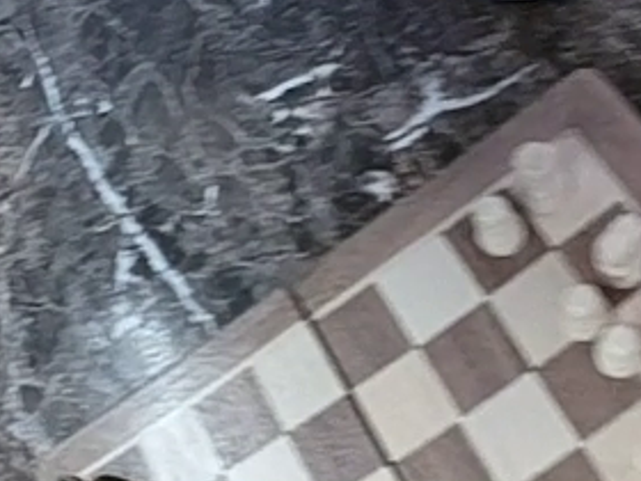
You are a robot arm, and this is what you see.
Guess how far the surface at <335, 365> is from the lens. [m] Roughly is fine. 0.29 m
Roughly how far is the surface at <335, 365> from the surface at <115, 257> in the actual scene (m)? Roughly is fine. 0.14 m
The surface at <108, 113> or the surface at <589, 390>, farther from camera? the surface at <108, 113>
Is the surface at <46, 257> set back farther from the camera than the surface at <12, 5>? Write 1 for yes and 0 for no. 0
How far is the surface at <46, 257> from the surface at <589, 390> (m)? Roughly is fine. 0.28 m
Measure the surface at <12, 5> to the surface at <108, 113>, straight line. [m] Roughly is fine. 0.14 m
